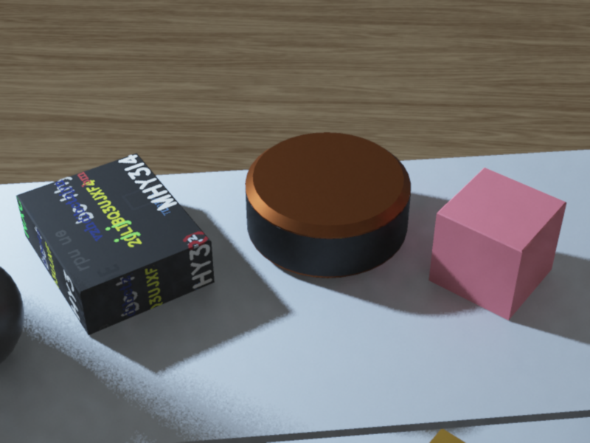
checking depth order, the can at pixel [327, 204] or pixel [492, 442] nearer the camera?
The can at pixel [327, 204].
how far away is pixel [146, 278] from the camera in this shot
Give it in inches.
18.5 inches.
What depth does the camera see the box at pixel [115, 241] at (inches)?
18.8 inches.
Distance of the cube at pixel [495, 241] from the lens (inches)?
17.9 inches.
